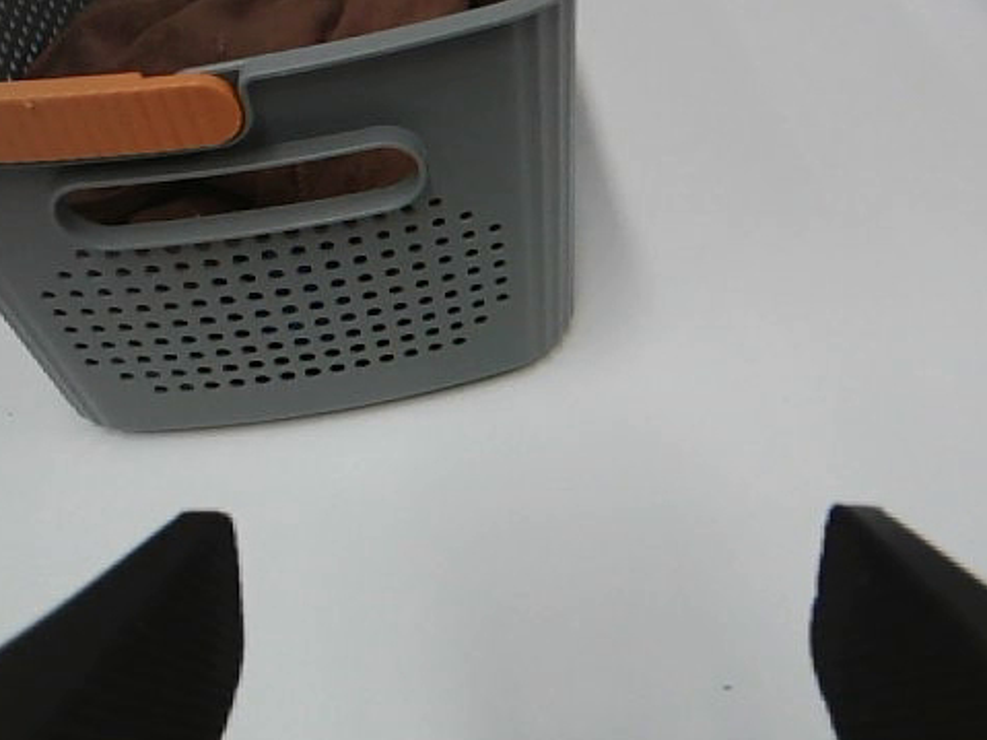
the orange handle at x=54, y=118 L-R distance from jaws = 13.7 centimeters to the left
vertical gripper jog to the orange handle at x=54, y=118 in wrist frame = 1.9 centimeters up
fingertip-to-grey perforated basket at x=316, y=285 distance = 27.7 centimeters
